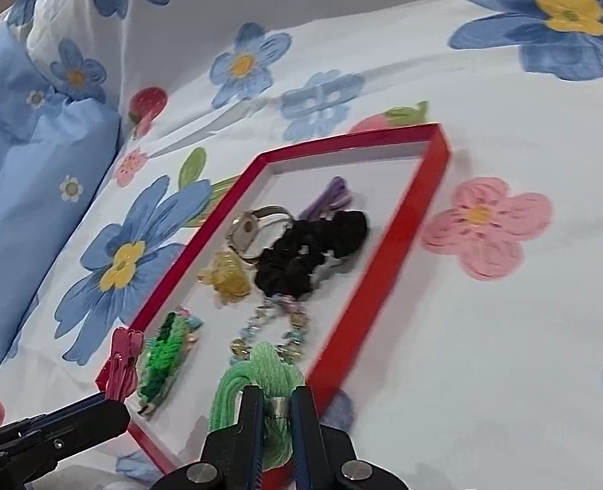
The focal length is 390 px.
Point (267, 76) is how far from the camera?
47.4 cm, roughly.
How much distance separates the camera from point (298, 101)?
The depth is 43.6 cm.
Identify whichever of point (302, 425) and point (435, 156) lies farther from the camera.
Point (435, 156) is more distant.
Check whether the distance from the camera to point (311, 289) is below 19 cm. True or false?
false
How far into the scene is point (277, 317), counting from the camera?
The camera is 25.8 cm from point (277, 317).
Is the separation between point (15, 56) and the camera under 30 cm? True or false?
false
